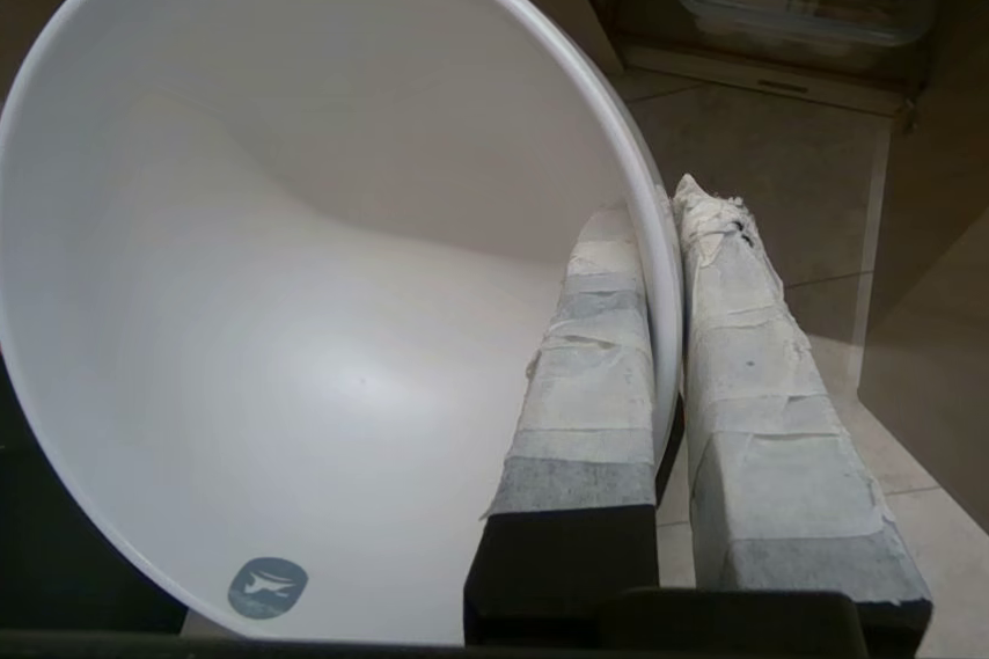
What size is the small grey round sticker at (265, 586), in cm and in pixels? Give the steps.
Physical span ≈ 1.2 cm
Endpoints: (240, 570), (293, 605)
Apparent span = √((293 − 240)² + (605 − 570)²) = 64 px
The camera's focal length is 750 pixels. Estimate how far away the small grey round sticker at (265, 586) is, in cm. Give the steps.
Distance from the camera = focal length × physical span ÷ apparent span = 750 × 1.2 ÷ 64 = 14.1 cm
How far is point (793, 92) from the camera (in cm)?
107.1
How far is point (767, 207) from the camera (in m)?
1.15
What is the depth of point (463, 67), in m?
0.14
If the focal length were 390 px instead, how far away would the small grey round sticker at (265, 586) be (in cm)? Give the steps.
Distance from the camera = focal length × physical span ÷ apparent span = 390 × 1.2 ÷ 64 = 7.3 cm
